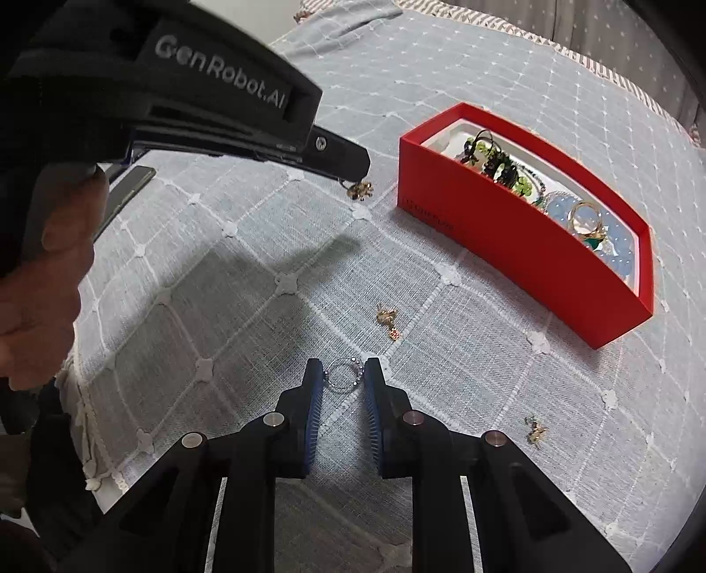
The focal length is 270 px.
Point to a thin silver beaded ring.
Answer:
(345,375)

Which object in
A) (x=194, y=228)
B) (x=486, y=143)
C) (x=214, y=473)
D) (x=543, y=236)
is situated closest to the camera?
(x=214, y=473)

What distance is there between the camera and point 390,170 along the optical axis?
0.200 meters

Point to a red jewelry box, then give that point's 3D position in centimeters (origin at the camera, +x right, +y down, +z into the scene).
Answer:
(507, 238), at (9.1, -3.4, 13.0)

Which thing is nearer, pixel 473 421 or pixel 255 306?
pixel 473 421

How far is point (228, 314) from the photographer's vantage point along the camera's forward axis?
0.150 meters

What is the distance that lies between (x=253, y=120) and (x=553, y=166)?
20.4 cm

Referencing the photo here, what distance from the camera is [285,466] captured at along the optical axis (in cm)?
6.5

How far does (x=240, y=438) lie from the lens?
68mm

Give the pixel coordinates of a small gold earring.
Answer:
(360,190)

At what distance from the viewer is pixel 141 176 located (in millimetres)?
260

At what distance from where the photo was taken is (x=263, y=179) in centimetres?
20.9

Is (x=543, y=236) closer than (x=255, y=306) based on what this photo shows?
Yes

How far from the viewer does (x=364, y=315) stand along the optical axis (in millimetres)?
144

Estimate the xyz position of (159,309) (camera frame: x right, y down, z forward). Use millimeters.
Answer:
(-129, 8, 157)

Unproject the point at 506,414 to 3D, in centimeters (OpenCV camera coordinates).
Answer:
(8.3, 6.0, 11.2)

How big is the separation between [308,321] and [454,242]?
0.105m

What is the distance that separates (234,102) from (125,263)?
0.773 feet

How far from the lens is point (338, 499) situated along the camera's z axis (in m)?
0.100

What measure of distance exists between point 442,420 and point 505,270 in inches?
3.84
